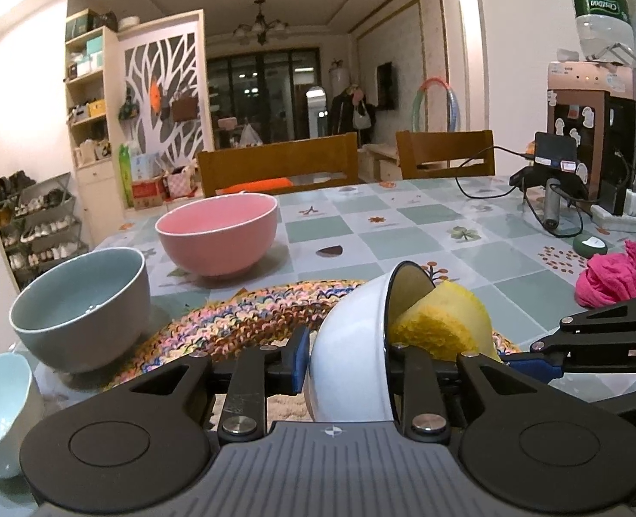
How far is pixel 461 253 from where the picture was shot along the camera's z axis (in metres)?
0.406

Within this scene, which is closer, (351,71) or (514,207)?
(514,207)

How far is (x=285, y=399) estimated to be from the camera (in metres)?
0.202

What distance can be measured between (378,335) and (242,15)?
16.556 feet

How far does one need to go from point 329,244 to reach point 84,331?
1.123 ft

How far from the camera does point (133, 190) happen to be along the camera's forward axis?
87.82 inches

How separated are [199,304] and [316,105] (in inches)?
210.45

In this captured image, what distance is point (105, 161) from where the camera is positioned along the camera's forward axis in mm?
2061

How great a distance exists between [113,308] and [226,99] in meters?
5.448

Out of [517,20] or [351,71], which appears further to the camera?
[351,71]

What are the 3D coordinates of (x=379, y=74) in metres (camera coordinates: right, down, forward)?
(0.814, -2.509, 3.842)

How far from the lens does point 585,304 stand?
0.841ft

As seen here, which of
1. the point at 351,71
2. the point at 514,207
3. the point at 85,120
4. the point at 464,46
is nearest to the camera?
the point at 514,207

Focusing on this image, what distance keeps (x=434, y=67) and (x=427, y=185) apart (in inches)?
110.77

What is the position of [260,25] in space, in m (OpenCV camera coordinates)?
(-0.776, -2.936, 3.277)

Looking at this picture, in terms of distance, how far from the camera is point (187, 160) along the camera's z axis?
2515 millimetres

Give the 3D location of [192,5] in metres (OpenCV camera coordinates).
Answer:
(-1.612, -3.114, 2.864)

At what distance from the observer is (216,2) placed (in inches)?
116.56

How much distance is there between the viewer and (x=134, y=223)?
2.221ft

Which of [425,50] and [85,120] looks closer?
[85,120]

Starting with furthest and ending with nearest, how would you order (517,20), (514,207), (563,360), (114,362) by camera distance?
(517,20), (514,207), (114,362), (563,360)

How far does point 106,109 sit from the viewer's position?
1918 millimetres

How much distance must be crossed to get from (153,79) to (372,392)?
2.919 metres
